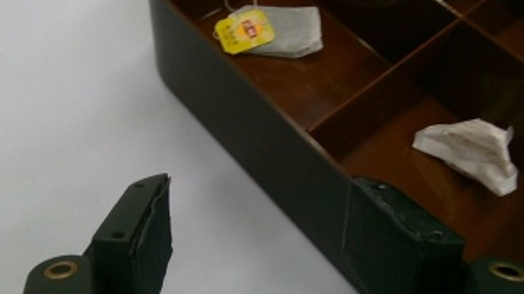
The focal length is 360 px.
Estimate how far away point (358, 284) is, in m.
0.168
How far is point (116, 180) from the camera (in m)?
0.185
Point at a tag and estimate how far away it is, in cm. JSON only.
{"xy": [246, 31], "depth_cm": 22.1}
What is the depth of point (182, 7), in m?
0.219
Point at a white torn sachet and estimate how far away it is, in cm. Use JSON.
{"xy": [467, 143], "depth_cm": 18.6}
